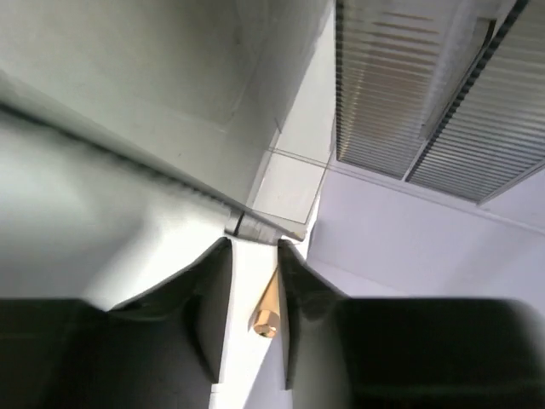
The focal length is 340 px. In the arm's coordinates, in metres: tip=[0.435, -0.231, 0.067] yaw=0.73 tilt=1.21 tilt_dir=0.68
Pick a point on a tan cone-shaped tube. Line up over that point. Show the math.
Tan cone-shaped tube: pixel (267, 317)
Going straight down, the gripper lands at: (158, 213)
Gap right in the picture ≈ 0.066 m
Gap up in the picture ≈ -0.306 m
Picture right, in the arm's axes = (cos(yaw), sin(yaw)) = (cos(0.73), sin(0.73)) = (0.745, 0.667)
Picture up, in the arm's axes = (-sin(yaw), cos(yaw)) = (-0.667, 0.745)
Move = gap right × picture right + gap up × picture up = 0.066 × (0.745, 0.667) + (-0.306) × (-0.667, 0.745) = (0.253, -0.184) m
New position = tip + move = (0.435, -0.231) + (0.253, -0.184) = (0.688, -0.415) m
Length of the move = √(0.253² + (-0.184)²) = 0.313 m
Lined up to begin with (within 0.02 m)? 0.313 ≥ 0.02, so no
